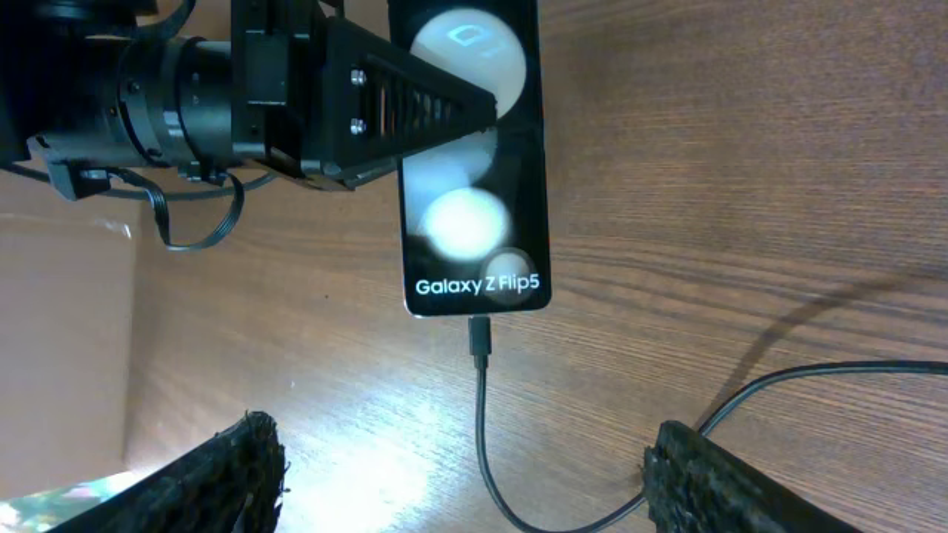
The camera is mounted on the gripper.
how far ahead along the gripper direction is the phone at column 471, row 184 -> 0.152 meters
